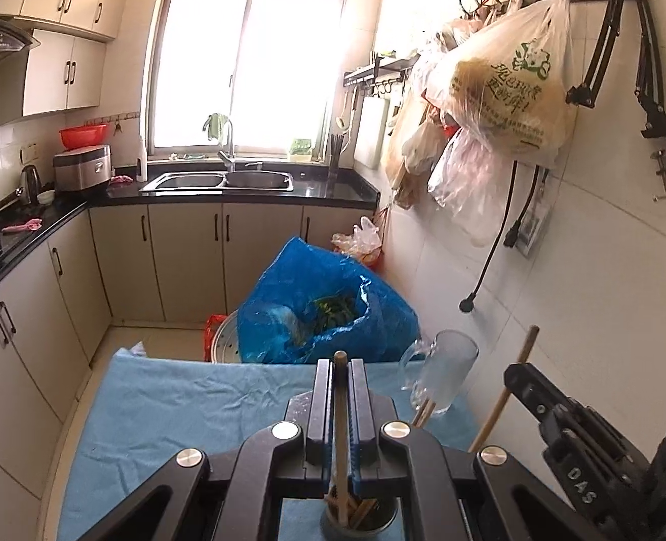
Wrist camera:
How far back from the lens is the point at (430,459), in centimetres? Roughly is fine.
Approximately 6 cm.
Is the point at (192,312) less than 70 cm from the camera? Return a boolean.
False
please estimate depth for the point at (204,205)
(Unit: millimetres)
It's 1285 mm away.
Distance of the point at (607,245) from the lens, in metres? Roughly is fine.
It's roughly 0.34 m from the lens.
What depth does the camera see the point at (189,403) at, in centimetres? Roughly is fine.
46 cm, roughly.
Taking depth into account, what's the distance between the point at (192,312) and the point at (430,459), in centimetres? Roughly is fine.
approx 168 cm
